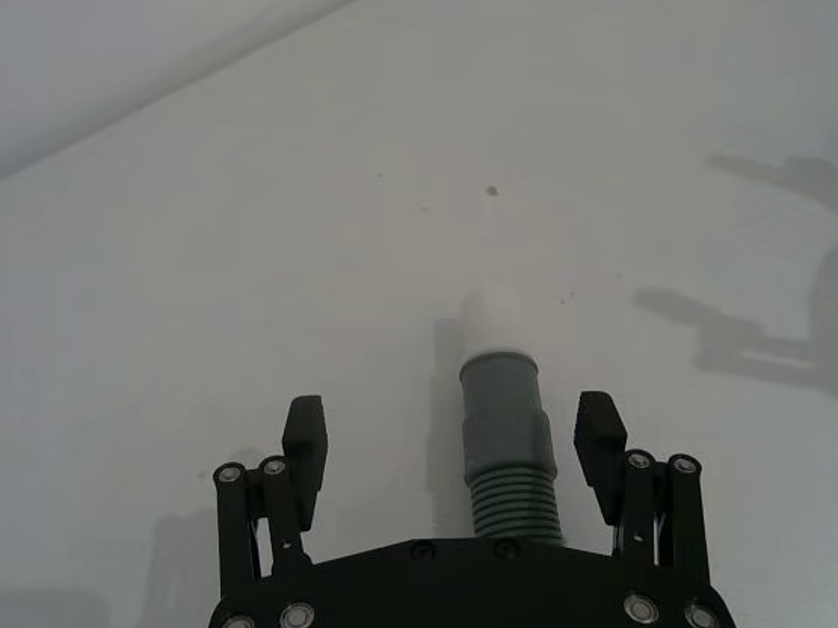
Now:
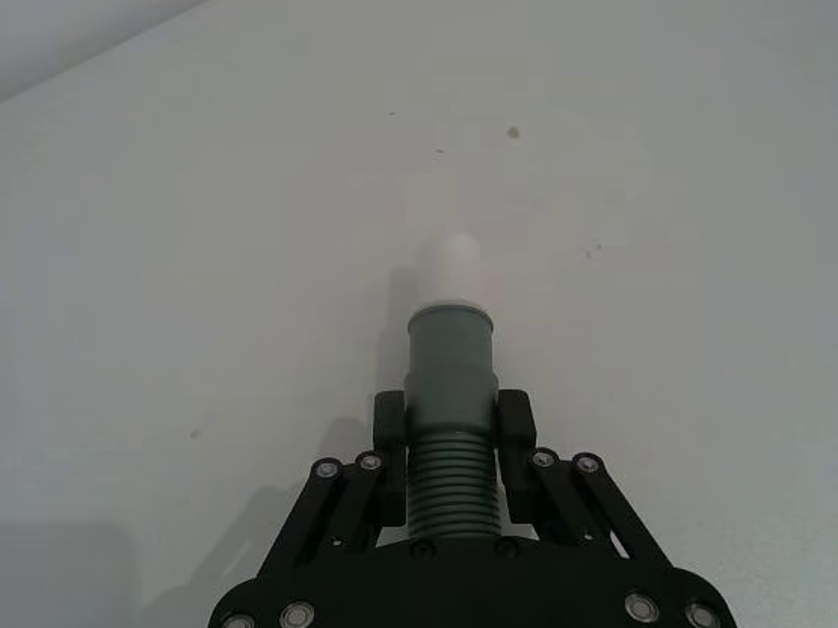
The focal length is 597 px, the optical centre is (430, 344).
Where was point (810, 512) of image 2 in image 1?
[770, 530]
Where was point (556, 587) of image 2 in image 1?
on the gripper
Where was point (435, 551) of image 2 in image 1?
on the gripper
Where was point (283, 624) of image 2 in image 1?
on the gripper
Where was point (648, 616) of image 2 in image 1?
on the gripper
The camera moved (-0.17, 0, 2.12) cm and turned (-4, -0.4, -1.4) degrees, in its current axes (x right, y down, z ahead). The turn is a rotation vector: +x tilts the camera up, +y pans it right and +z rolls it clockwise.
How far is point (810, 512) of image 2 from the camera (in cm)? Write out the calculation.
In image 1: (770, 530)
Lens distortion: small
With the camera's turn undone = (770, 530) rotated by (4, 0.4, 1.4) degrees = (765, 494)
Disparity in x = 765 − 810 = -45 px
Pixels from centre = 765 − 430 = 335 px
Depth = (focal length × move right − pixels from centre × move ahead) ÷ disparity = (597 × (-0.17) − 335 × 2.12) ÷ (-45) = (-101.49 − 710.2) ÷ (-45) = -811.69 ÷ (-45) = 18.0 cm
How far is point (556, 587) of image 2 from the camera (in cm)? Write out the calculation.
In image 1: it moves with the camera, so can't triangulate
Depth ≈ 10.1 cm
